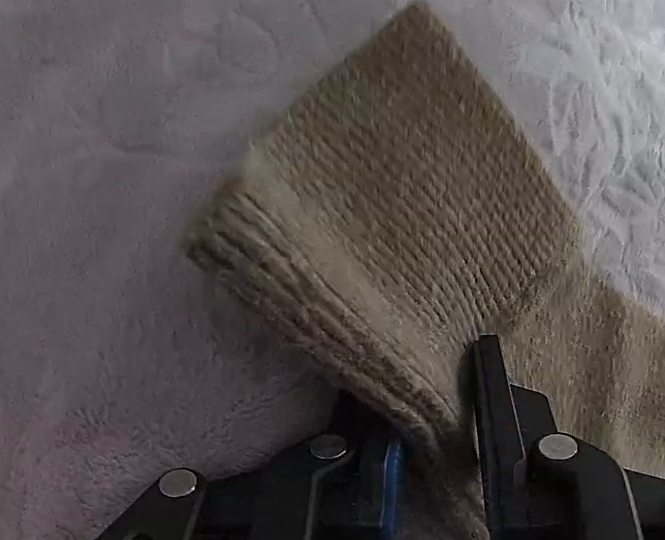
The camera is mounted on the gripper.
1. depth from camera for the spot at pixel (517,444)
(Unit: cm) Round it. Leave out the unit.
8
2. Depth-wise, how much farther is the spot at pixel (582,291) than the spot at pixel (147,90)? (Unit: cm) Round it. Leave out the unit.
5
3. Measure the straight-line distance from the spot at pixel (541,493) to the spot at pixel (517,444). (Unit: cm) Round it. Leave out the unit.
1
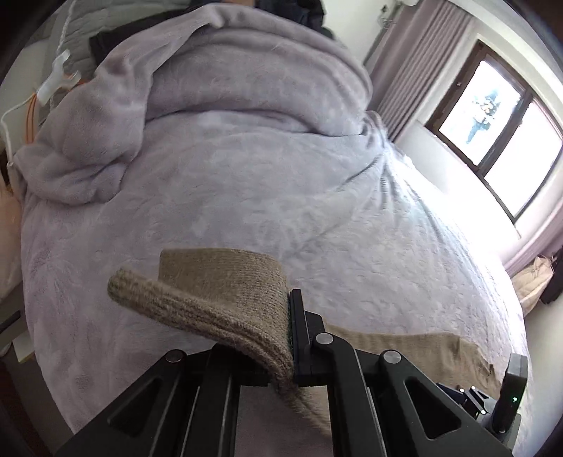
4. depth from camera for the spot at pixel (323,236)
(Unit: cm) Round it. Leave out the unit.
31
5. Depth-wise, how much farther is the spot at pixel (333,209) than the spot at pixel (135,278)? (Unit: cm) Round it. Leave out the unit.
27
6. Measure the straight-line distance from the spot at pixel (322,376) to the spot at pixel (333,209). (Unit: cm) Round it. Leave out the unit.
29
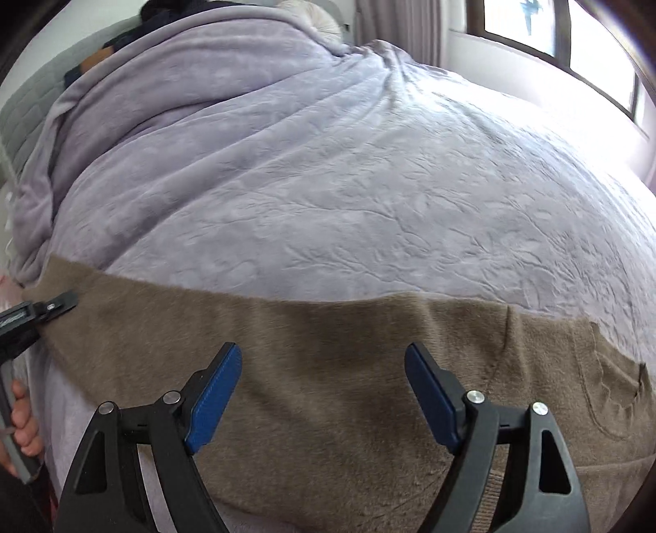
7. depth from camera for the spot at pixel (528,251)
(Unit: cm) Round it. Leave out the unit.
18
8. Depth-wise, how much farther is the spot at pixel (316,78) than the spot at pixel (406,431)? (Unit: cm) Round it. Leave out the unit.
34
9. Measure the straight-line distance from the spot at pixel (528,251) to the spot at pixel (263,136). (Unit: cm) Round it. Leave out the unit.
37
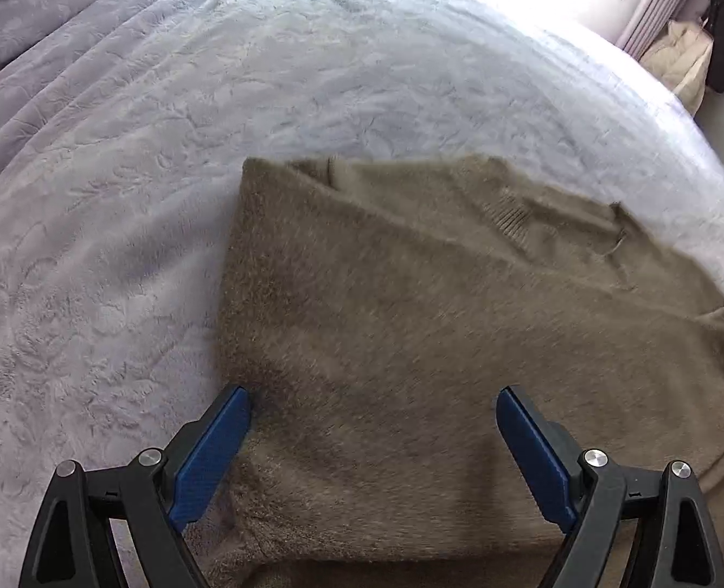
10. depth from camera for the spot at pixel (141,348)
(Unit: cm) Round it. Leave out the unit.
12
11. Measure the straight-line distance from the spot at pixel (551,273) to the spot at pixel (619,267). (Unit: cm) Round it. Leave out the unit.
7
